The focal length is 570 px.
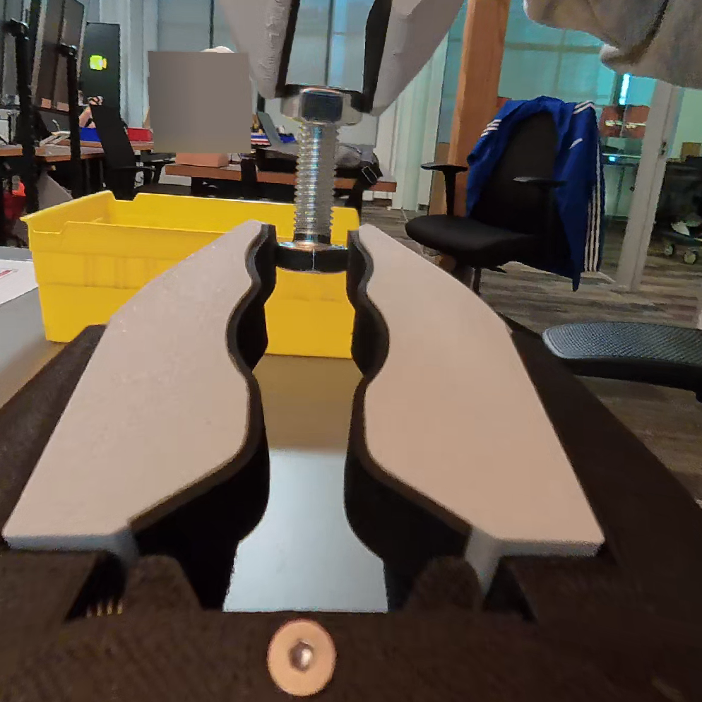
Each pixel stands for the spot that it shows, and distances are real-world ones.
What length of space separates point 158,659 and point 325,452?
0.972 feet

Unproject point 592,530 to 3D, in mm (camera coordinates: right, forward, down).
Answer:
(27, 70, 19)

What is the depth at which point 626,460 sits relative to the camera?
0.08m

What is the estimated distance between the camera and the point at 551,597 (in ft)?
0.21

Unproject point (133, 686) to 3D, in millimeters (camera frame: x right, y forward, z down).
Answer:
(-19, 52, 28)

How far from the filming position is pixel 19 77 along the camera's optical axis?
1028 mm

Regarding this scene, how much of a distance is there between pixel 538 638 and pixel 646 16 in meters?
0.36

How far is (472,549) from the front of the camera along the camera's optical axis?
6.8cm

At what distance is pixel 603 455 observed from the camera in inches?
3.06

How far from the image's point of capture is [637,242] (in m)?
3.81

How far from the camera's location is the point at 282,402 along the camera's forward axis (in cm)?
40.2

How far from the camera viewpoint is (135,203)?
1.956 feet

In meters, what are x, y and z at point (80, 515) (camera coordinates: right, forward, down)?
(-0.032, 0.067, 0.018)

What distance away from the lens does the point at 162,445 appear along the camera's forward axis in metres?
0.07
